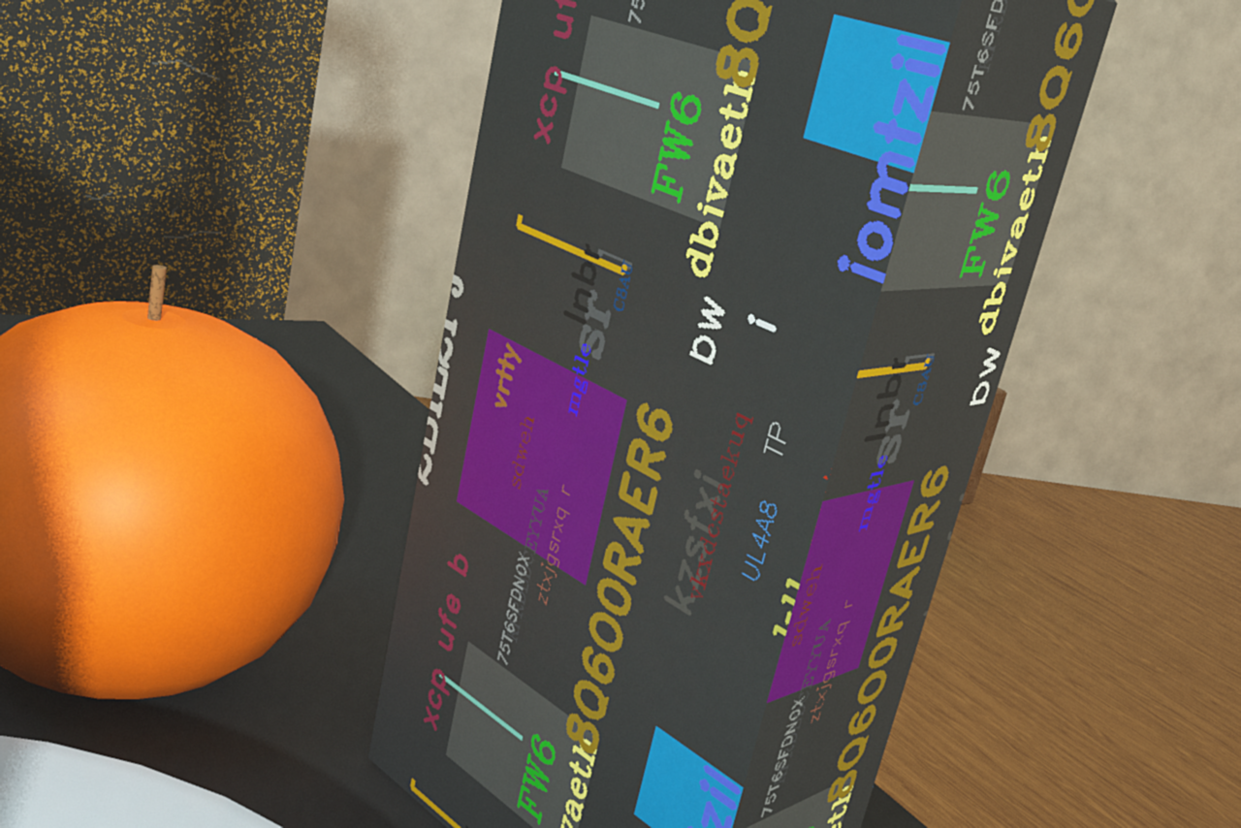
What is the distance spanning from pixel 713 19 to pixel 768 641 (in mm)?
89

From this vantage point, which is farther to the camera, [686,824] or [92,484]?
[92,484]

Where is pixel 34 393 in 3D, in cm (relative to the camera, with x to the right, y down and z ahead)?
(-10.2, -0.4, 24.7)

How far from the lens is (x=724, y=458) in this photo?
20.7 cm

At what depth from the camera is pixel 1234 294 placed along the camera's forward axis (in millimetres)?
2929

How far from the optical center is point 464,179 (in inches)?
100.53

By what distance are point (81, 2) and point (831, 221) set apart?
40.7 cm

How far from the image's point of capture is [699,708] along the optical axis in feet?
0.706

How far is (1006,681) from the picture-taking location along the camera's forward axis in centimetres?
206.5

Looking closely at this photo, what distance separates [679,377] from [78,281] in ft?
1.318

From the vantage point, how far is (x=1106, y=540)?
2.734 meters

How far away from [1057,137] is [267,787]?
0.587ft

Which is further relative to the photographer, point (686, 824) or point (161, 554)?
point (161, 554)

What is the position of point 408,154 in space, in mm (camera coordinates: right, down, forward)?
(-377, -462, 2519)

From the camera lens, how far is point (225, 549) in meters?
0.251

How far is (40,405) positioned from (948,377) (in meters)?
0.153

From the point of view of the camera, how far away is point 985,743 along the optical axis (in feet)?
6.156

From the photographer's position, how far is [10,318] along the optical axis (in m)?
0.469

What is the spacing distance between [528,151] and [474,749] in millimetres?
106

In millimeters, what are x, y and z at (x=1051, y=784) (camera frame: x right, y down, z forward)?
(551, 474, 1810)

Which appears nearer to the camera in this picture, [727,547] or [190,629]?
[727,547]
